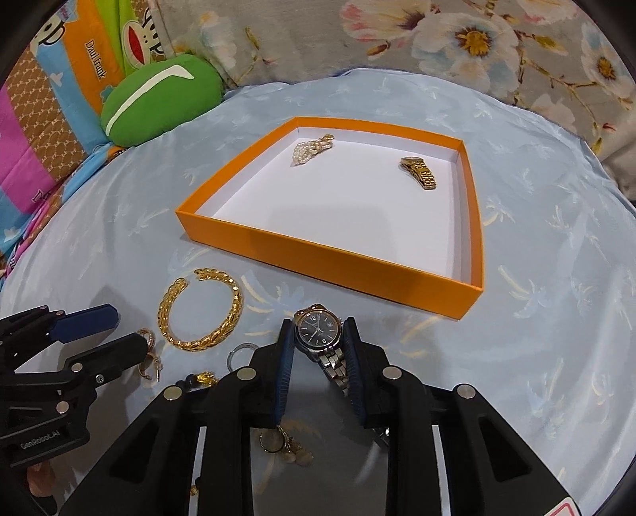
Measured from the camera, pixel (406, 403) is 6 cm away.
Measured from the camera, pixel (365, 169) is 23 cm away.
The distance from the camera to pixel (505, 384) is 10 cm.
